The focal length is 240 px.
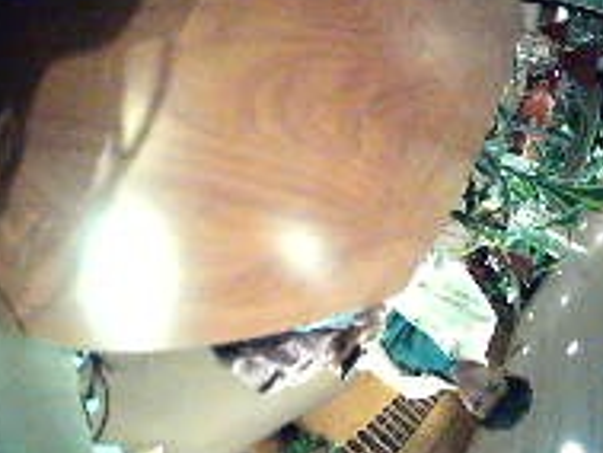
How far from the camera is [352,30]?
100 millimetres

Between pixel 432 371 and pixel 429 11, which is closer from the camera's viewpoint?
pixel 429 11

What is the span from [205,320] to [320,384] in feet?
11.94

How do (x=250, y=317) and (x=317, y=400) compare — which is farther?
(x=317, y=400)

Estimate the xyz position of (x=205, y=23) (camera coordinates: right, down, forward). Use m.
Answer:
(-0.039, -0.074, 0.068)

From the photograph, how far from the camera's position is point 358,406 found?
3.83m

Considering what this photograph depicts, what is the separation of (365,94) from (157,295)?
16.7 centimetres

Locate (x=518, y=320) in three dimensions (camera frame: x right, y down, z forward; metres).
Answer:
(5.470, 2.717, 4.544)

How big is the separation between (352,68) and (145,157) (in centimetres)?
11.4

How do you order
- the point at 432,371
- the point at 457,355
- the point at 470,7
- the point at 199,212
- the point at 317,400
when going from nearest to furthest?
the point at 199,212 → the point at 470,7 → the point at 457,355 → the point at 432,371 → the point at 317,400

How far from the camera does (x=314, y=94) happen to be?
0.364 ft

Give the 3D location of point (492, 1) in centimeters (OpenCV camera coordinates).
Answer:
(22.3, -26.2, 14.6)

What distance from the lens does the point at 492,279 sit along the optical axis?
4.22 metres

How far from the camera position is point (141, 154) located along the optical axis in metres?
0.08

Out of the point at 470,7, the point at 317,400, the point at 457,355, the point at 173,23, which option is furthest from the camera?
the point at 317,400

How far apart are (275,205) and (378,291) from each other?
233 mm

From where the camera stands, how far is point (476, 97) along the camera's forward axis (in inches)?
8.77

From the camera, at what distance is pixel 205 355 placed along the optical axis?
1398mm

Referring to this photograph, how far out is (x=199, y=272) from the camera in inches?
5.12

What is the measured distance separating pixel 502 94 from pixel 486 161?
324 mm

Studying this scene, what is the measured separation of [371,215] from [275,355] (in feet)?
1.32

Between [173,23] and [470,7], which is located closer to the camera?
[173,23]

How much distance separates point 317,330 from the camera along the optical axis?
1.755ft
